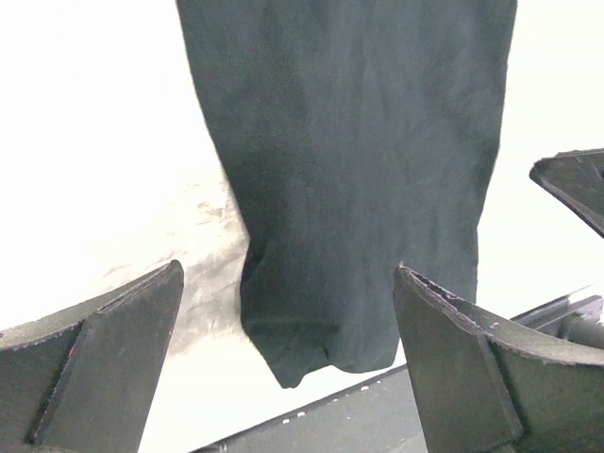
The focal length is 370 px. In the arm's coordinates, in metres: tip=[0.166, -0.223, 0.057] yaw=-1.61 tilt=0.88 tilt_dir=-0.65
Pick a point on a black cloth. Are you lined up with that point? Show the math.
Black cloth: at (353, 110)
Going straight down, the gripper lands at: (238, 248)
Error right in the picture ≈ 0.069 m
Error up in the picture ≈ 0.072 m
Picture right, in the arm's axes = (cos(yaw), sin(yaw)) = (cos(-1.61), sin(-1.61)) = (-0.039, -0.999)
Picture up, in the arm's axes = (-sin(yaw), cos(yaw)) = (0.999, -0.039)
Move = error right · picture right + error up · picture up = 0.069 · (-0.039, -0.999) + 0.072 · (0.999, -0.039) = (0.069, -0.072) m
Target = tip + move = (0.166, -0.223) + (0.069, -0.072) = (0.235, -0.295) m
Length of the move = √(0.069² + (-0.072)²) = 0.100 m
Lined up (within 0.02 m)? 0.100 ≥ 0.02, so no
